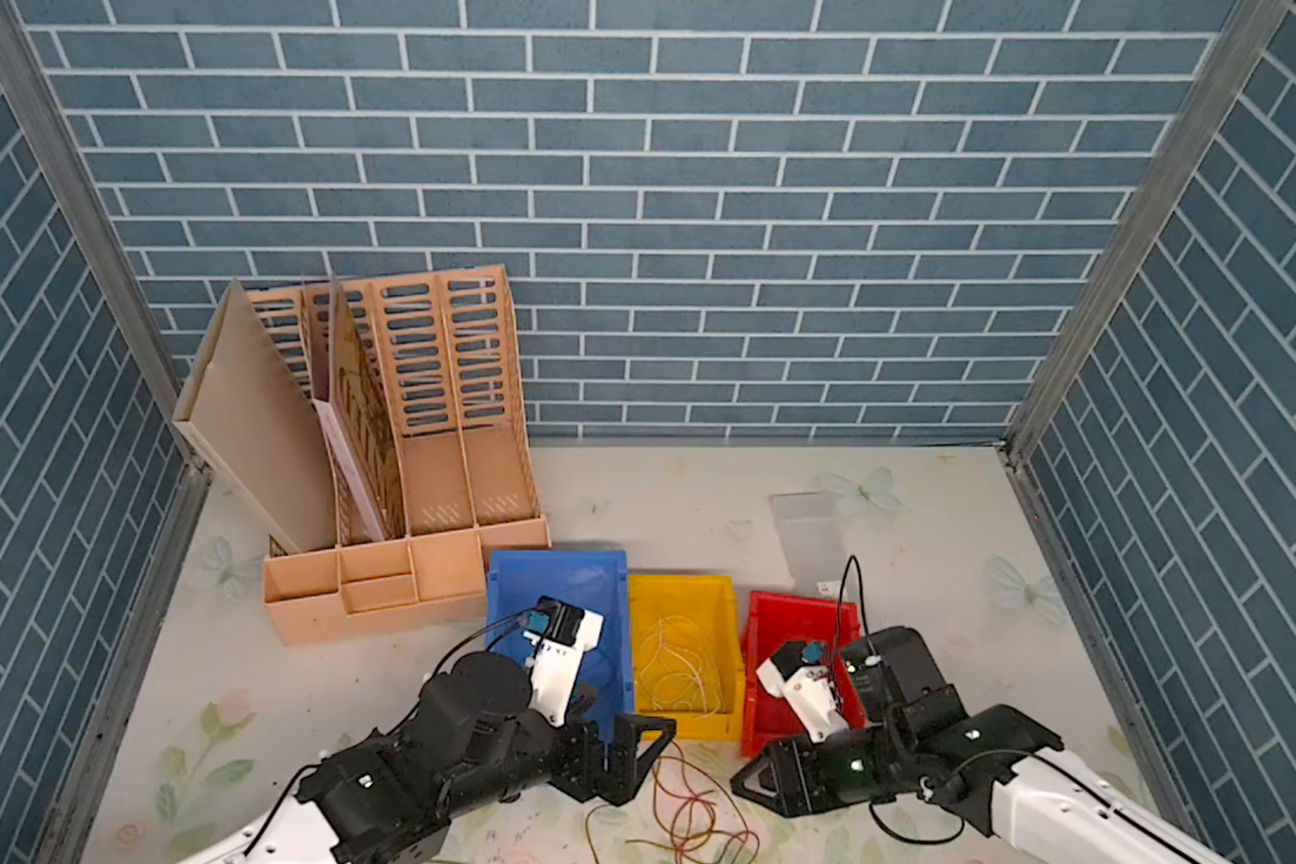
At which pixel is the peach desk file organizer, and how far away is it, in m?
(438, 360), 1.116 m
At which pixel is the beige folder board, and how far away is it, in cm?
(243, 396), 99.0 cm
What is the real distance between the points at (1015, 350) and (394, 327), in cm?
82.0
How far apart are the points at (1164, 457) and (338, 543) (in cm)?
94.6
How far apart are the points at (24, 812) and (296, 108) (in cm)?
78.3
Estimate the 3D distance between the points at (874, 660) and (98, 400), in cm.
92.2
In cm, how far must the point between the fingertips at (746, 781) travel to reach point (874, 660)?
21.2
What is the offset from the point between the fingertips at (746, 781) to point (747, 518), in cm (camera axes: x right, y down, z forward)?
6.7, -24.8, 33.4
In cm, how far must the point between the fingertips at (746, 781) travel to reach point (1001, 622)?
44.8
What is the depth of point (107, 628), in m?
1.044
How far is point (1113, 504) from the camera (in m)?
1.073
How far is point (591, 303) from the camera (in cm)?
109.5
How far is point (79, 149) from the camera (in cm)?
93.4
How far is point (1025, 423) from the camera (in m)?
1.238
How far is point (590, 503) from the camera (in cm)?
116.7
